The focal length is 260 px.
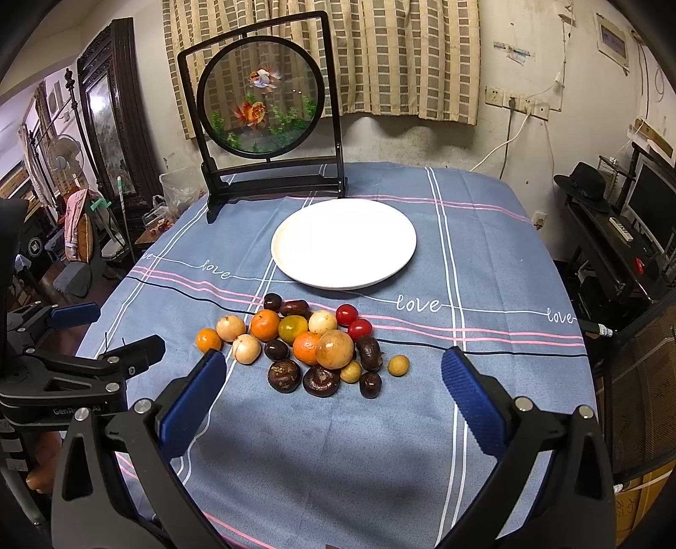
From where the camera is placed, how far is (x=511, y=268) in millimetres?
378

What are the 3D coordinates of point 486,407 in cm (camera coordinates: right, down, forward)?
(5.1, 4.4, 6.8)

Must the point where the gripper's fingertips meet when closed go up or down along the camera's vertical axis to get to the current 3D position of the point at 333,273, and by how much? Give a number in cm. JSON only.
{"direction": "up", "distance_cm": 4.1}

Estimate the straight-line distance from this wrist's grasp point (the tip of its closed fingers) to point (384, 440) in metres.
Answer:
0.186

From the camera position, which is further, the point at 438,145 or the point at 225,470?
the point at 438,145

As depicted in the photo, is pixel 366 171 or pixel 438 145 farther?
pixel 438 145

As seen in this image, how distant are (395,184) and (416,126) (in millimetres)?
608

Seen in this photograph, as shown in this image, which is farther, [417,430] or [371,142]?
[371,142]

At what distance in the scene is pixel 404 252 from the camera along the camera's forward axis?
1.375 ft

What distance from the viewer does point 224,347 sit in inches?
13.71

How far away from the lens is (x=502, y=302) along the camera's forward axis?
336 millimetres

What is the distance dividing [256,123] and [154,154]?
1.364 metres

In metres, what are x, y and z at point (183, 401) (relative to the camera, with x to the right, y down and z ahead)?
(-0.052, 0.043, 0.070)

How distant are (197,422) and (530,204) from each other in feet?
4.999

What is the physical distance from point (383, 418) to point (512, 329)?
219 millimetres

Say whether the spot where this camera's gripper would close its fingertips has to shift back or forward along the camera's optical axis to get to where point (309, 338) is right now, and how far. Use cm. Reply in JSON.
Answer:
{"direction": "forward", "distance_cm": 17.2}

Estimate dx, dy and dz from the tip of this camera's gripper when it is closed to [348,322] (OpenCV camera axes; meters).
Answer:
(0.017, 0.026, 0.217)

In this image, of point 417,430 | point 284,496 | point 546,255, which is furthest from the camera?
point 546,255

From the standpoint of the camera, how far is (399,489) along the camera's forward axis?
195mm

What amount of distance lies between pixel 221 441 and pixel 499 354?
366mm

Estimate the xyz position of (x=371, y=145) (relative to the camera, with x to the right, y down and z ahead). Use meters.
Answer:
(0.170, -0.609, 1.101)

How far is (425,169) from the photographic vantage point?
648 mm

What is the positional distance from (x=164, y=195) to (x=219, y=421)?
124.9 centimetres

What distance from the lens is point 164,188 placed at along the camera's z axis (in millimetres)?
1049

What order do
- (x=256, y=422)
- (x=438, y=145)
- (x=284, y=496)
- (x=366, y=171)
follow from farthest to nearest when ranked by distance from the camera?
1. (x=438, y=145)
2. (x=366, y=171)
3. (x=256, y=422)
4. (x=284, y=496)

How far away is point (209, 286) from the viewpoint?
1.398 feet

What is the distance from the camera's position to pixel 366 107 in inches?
36.98
